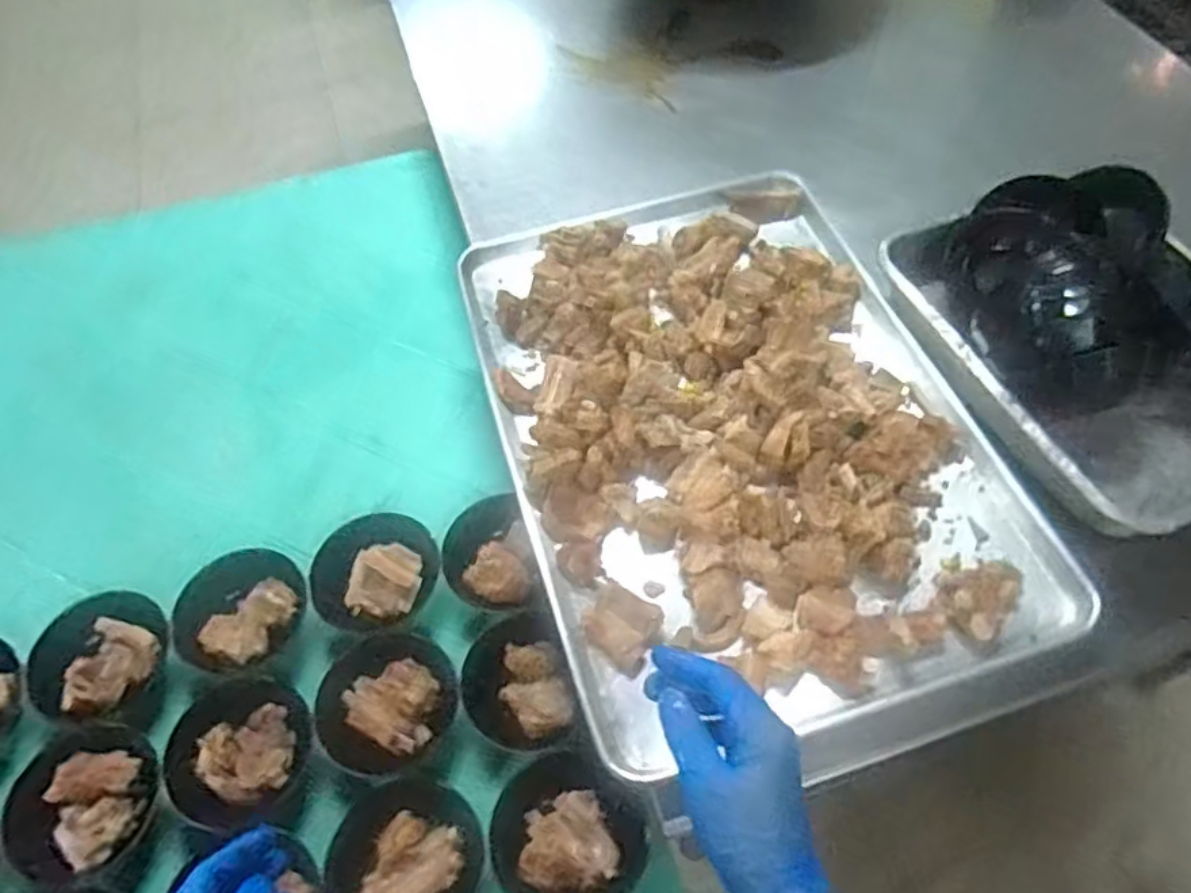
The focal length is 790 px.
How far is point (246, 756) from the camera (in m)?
0.774
